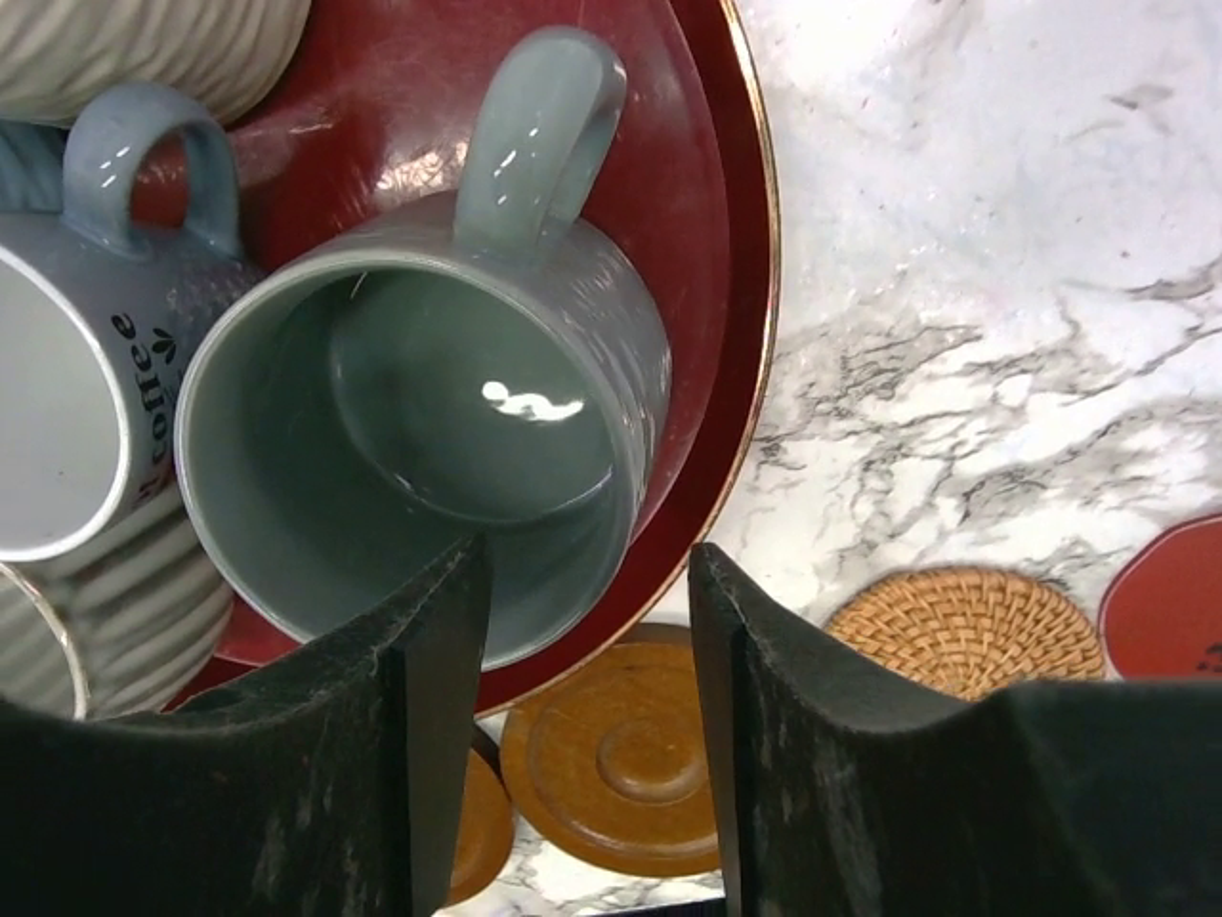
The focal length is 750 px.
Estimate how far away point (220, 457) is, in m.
0.156
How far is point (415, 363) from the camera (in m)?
0.206
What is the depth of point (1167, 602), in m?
0.239
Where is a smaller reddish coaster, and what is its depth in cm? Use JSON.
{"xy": [1159, 616], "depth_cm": 24.1}
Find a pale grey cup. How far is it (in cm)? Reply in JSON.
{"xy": [111, 300], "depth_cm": 13.9}
